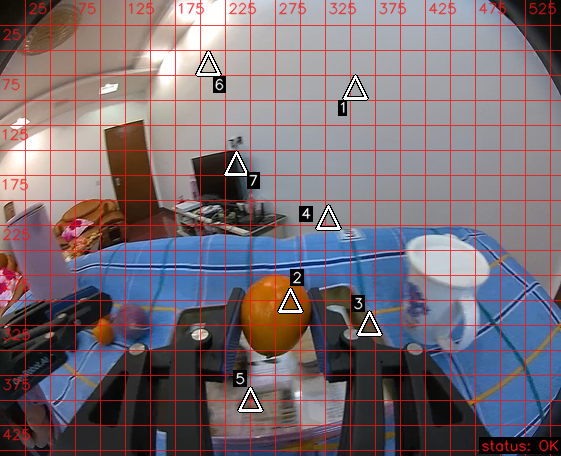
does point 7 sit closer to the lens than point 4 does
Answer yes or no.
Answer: No.
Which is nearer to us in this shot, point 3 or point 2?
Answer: Point 2.
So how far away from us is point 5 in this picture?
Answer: 0.159 meters.
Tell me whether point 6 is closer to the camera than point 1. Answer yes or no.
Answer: No.
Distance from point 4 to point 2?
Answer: 1.332 meters.
